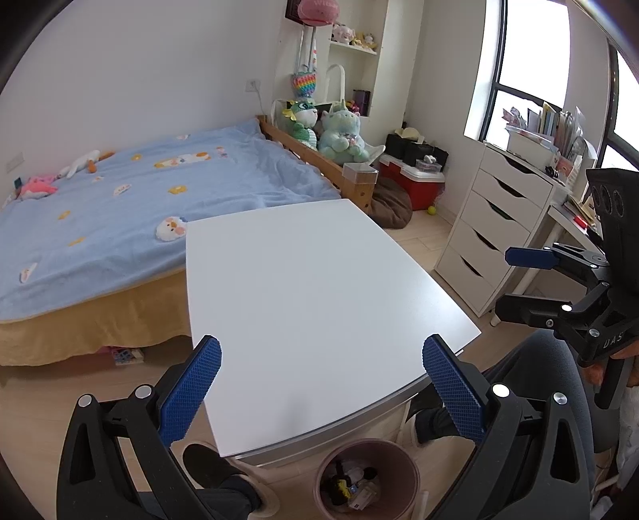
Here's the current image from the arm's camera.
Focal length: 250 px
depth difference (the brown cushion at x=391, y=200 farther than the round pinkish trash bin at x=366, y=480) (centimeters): 102.0
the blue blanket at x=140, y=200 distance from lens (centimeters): 60.4
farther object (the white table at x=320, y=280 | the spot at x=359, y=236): spot at x=359, y=236
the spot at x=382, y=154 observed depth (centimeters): 163.9
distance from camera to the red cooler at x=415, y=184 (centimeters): 146.4
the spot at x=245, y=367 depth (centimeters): 22.3
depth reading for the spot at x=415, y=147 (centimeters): 139.5
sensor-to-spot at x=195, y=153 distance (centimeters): 98.7
